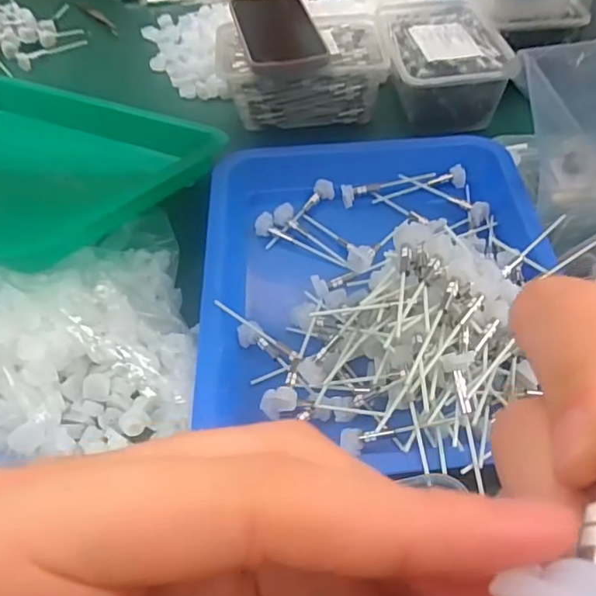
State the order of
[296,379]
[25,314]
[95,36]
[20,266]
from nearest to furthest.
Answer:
[296,379] → [25,314] → [20,266] → [95,36]

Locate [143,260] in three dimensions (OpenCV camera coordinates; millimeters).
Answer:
(-119, -24, 466)

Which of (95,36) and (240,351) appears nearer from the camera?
(240,351)

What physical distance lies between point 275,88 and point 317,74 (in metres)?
0.043

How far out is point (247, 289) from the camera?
44.0 cm

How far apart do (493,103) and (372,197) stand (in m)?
0.188

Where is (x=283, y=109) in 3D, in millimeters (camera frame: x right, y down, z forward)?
(-8, -185, 609)

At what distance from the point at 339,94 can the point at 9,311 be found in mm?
376

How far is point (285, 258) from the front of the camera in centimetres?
47.6

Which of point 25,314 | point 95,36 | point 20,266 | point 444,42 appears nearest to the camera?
point 25,314

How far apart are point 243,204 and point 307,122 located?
6.59 inches

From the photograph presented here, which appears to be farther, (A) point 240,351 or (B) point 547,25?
(B) point 547,25

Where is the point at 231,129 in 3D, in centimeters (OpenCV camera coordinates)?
(-6.4, -17.0, 63.4)

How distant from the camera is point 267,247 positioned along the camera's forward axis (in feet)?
1.575

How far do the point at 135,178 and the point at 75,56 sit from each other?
29.9 centimetres

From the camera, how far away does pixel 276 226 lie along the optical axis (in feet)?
1.591

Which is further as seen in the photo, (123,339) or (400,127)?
(400,127)

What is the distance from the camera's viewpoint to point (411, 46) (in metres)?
0.596

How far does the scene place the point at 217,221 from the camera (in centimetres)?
46.8

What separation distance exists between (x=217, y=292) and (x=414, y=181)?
212mm

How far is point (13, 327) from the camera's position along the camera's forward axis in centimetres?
38.2

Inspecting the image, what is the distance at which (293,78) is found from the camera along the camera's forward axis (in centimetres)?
57.7

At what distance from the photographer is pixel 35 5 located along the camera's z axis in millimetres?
827
